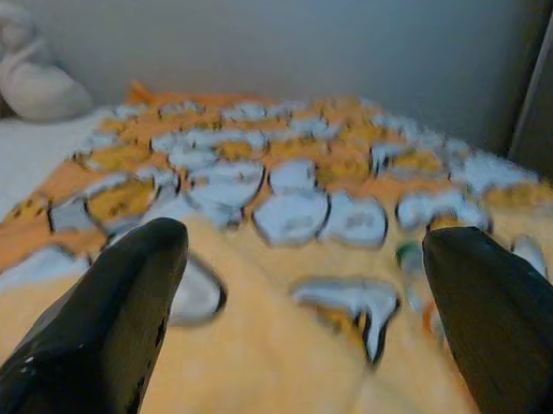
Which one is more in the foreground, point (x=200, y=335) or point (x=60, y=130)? Point (x=200, y=335)
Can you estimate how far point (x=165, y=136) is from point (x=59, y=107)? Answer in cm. 38 cm
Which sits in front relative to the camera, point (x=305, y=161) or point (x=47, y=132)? Point (x=305, y=161)
